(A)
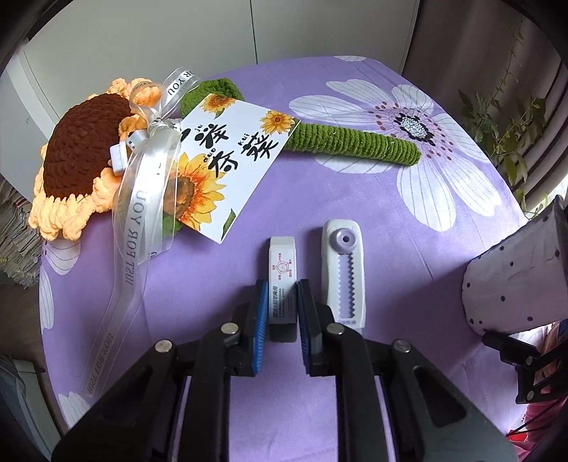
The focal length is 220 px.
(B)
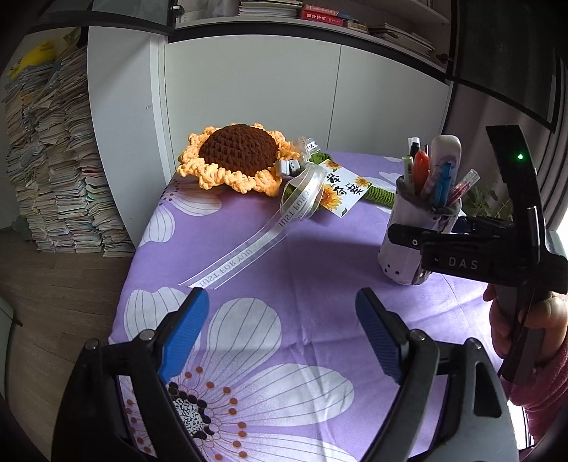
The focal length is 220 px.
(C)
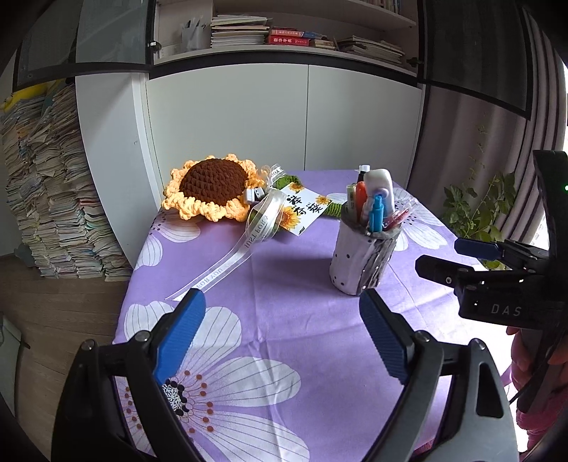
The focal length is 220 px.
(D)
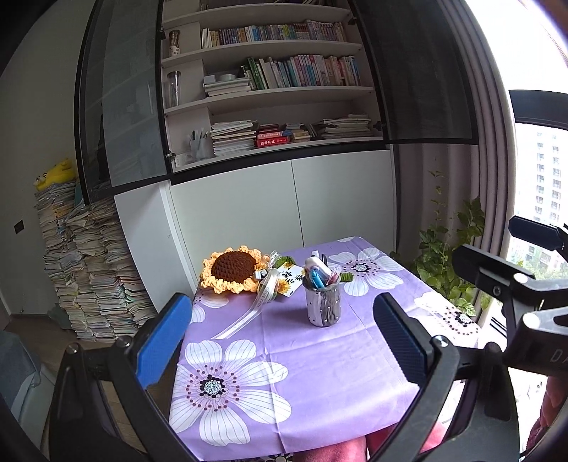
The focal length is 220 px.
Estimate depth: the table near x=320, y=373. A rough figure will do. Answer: 31 centimetres
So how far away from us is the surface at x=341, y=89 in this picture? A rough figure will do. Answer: 87 centimetres
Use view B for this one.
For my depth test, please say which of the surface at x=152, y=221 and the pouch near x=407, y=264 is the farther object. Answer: the surface at x=152, y=221
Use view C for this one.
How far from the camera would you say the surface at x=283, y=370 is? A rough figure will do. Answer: 18 centimetres
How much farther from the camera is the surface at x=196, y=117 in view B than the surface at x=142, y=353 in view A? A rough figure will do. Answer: 45 centimetres
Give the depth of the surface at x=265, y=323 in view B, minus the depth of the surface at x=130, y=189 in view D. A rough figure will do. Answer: -31 centimetres
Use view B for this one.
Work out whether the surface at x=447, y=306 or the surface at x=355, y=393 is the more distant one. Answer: the surface at x=447, y=306
